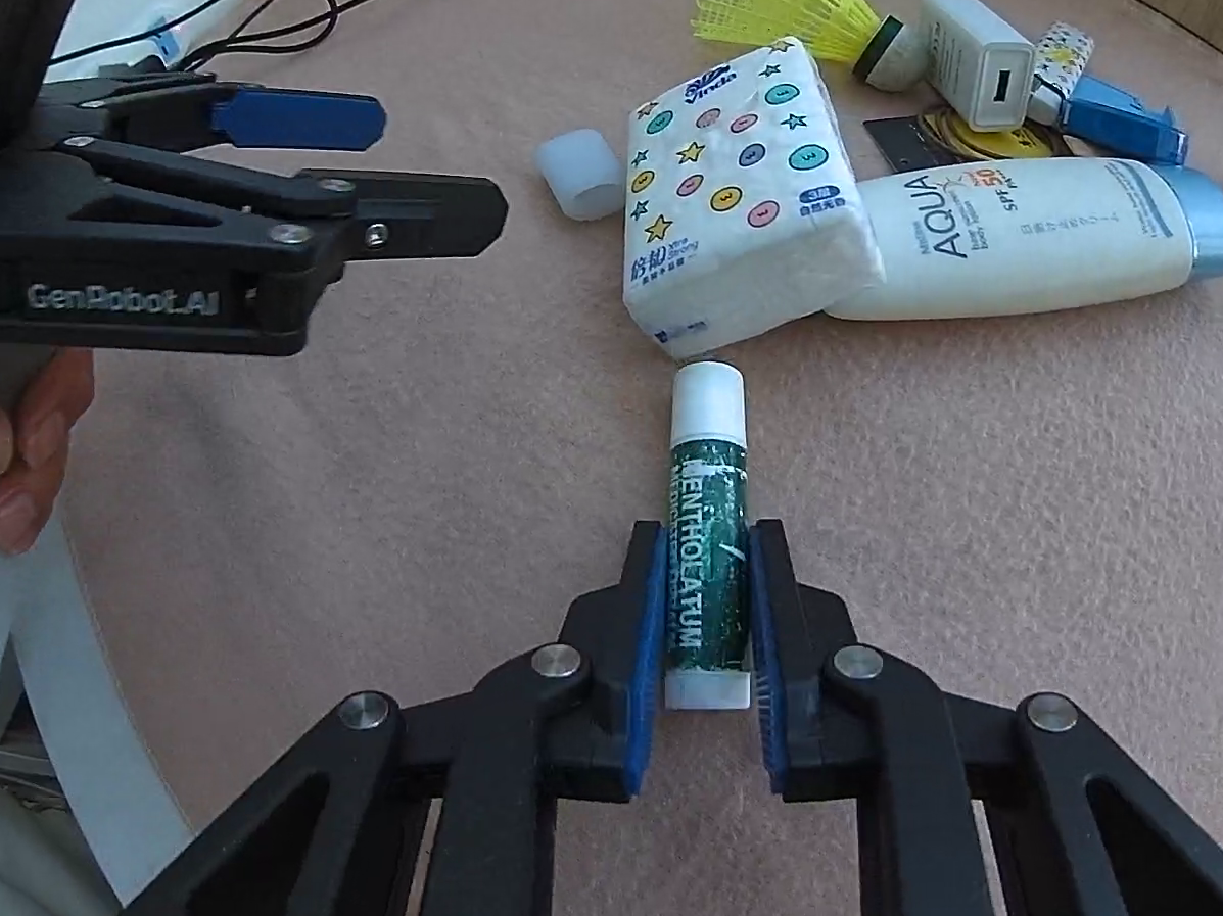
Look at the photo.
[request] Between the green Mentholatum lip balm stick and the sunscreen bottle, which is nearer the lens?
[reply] the green Mentholatum lip balm stick
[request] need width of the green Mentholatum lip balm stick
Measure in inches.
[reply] Around 0.6 inches across.
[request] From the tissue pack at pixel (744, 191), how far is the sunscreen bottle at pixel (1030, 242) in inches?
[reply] 2.9 inches
